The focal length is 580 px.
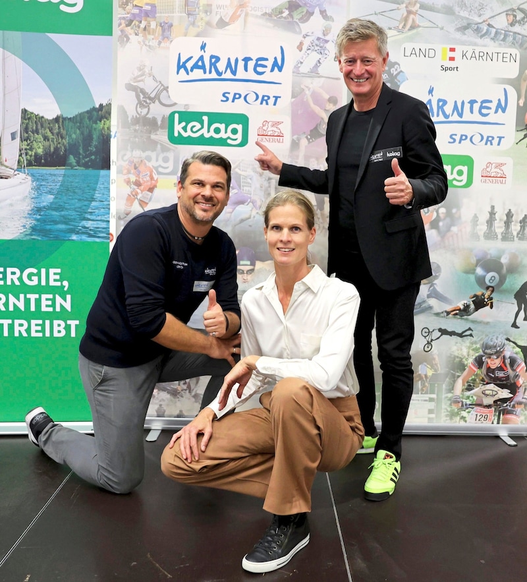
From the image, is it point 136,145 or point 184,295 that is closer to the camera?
point 184,295

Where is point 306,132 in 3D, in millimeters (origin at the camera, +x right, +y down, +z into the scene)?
(209, -766, 2791)

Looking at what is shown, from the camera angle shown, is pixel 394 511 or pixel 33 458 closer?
pixel 394 511

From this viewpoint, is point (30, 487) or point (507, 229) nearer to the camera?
point (30, 487)

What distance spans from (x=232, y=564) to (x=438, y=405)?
159cm

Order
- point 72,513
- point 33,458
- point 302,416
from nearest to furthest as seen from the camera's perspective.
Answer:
point 302,416
point 72,513
point 33,458

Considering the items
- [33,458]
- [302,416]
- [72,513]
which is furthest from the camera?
[33,458]

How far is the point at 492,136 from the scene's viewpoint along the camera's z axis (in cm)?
283

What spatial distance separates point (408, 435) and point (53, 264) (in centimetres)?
199

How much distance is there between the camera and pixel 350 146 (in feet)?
7.68

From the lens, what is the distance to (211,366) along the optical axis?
2441 millimetres

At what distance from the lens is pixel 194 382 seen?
9.65ft

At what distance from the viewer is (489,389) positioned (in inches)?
118

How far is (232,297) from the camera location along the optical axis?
2.36m

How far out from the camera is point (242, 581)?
66.9 inches

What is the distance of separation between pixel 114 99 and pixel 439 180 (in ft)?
5.16

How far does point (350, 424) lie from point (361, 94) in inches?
49.8

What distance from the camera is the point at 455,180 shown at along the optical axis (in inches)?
112

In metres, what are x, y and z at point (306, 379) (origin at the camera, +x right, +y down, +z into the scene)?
(0.14, 0.28, 1.81)

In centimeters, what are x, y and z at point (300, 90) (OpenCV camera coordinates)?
(18, -96, 276)

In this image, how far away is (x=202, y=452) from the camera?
1.87 meters

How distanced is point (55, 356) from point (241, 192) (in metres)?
1.23

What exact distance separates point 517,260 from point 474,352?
1.70 ft
